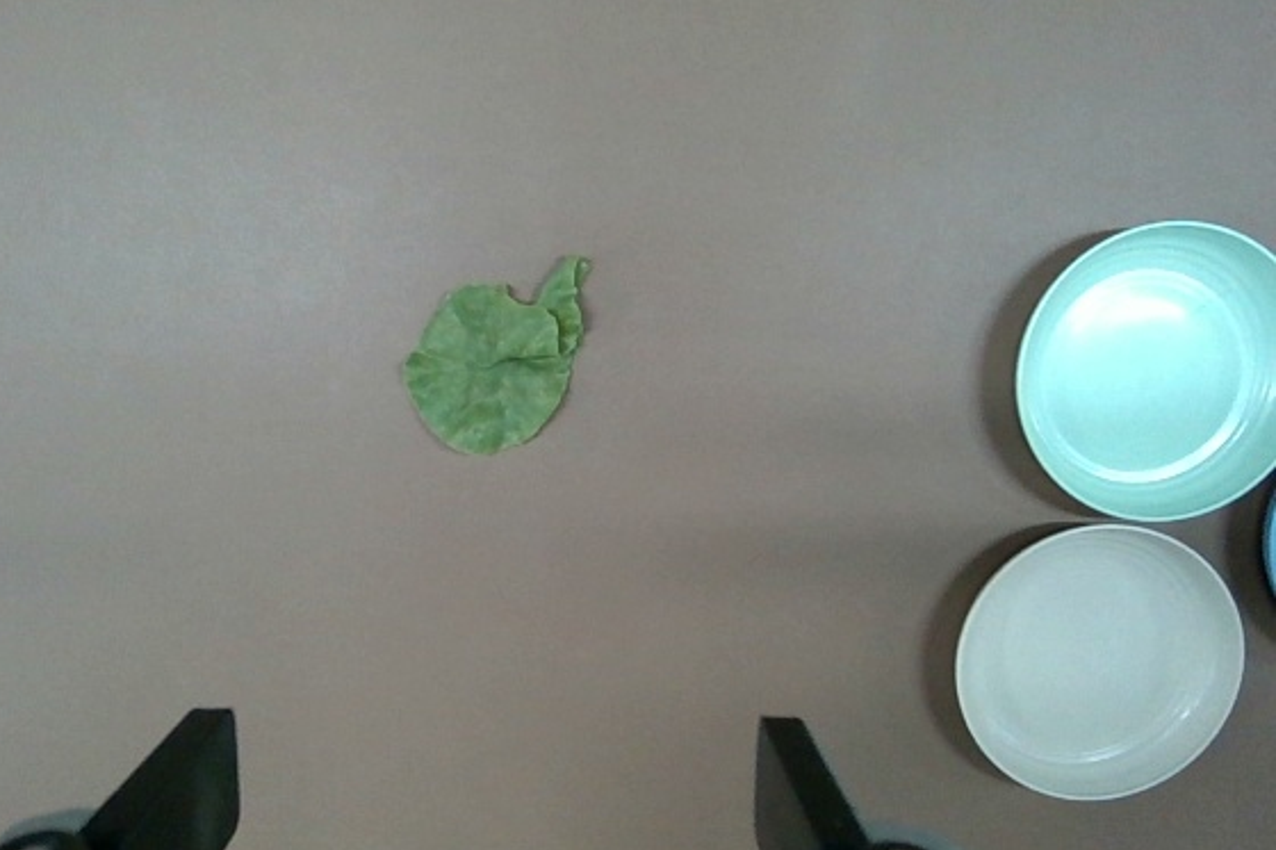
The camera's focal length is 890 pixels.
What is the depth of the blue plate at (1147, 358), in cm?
59.3
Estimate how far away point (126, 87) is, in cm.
57.8
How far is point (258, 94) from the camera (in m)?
0.579
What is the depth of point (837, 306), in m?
0.596
